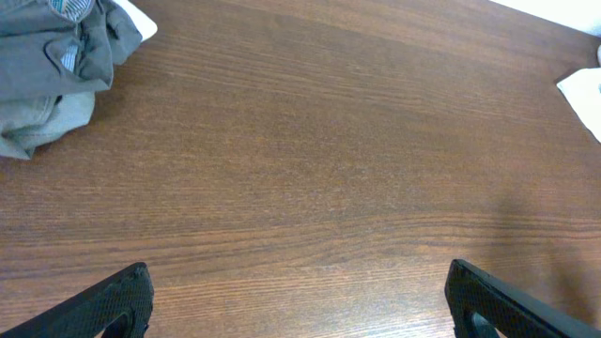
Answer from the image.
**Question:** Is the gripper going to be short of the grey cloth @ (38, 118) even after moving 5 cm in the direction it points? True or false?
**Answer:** true

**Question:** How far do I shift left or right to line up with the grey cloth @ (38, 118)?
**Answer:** Approximately 172 mm left.

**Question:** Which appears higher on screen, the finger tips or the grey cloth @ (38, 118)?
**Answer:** In the photo, the grey cloth @ (38, 118) appears higher than the finger tips.

